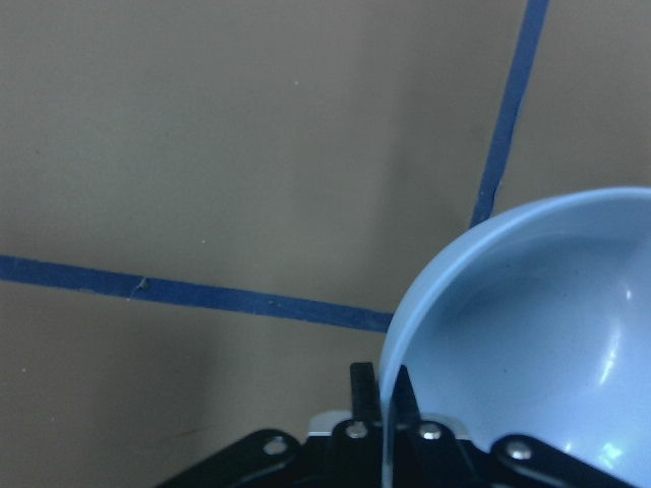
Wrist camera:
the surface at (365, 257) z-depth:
216 mm
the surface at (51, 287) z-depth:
193 mm
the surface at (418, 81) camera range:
206 mm
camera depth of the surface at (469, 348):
191 mm
